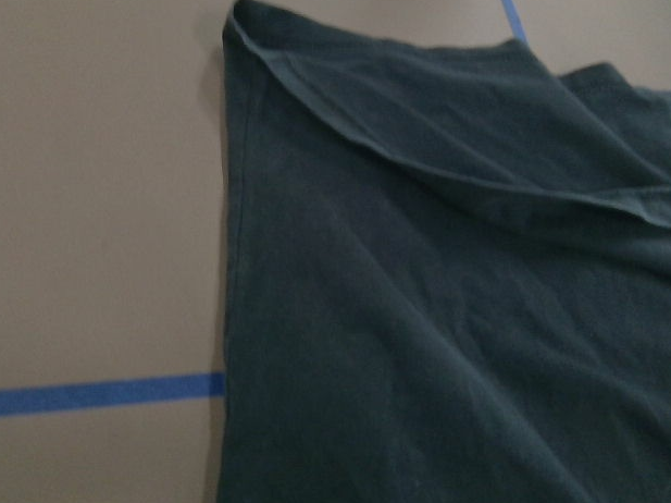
Determine whether the surface at (259, 134) is positioned at a distance of less than 12 centimeters from the camera. Return a boolean.
Answer: false
What's the distance to the surface at (11, 71) from the camera position? Round it.
Answer: approximately 22 centimeters
Which has the lower depth value, the surface at (27, 351) or the surface at (75, 43)?
Answer: the surface at (27, 351)
